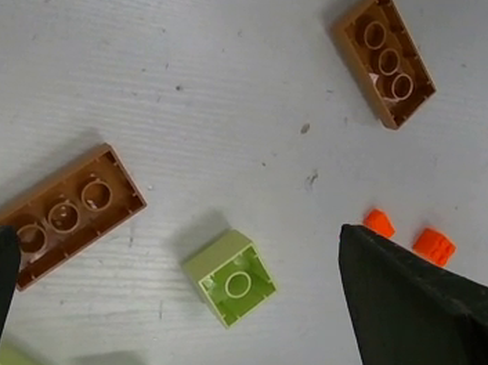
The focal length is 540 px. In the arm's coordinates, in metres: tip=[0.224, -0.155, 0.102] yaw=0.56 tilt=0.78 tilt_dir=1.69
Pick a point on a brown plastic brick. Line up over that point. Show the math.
Brown plastic brick: pixel (91, 197)
Spot straight below the gripper: (102, 178)
Gap right in the picture ≈ -0.005 m
Gap up in the picture ≈ -0.008 m
Picture right, in the arm's axes = (cos(yaw), sin(yaw)) = (cos(0.56), sin(0.56)) = (0.847, 0.531)
Picture up, in the arm's axes = (-sin(yaw), cos(yaw)) = (-0.531, 0.847)
Move = gap right · picture right + gap up · picture up = -0.005 · (0.847, 0.531) + (-0.008) · (-0.531, 0.847) = (0.000, -0.009) m
Target = tip + move = (0.224, -0.155) + (0.000, -0.009) = (0.224, -0.164) m
Length of the move = √(0.000² + (-0.009)²) = 0.009 m
Lined up already (within 0.02 m)? 0.009 < 0.02, so yes
